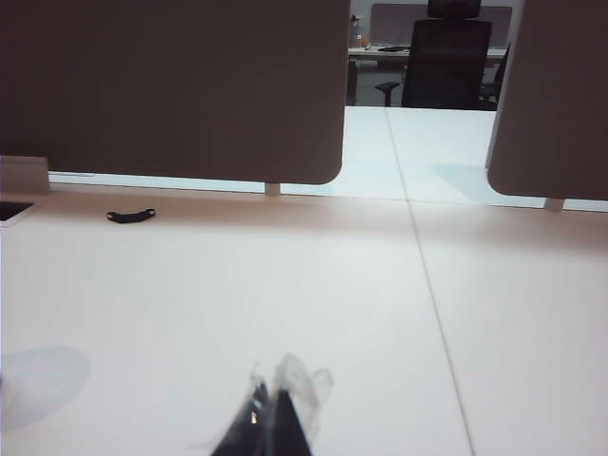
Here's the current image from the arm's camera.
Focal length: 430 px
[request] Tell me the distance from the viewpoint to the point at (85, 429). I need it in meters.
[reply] Approximately 0.278 m.
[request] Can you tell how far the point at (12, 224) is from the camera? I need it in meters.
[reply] Approximately 0.539 m.
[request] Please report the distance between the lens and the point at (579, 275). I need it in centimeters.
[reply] Approximately 45.1 cm.
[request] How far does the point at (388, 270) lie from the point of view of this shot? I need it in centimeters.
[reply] Approximately 45.5 cm.
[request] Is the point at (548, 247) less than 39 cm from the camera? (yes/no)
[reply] No.
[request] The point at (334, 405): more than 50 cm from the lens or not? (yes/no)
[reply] No.
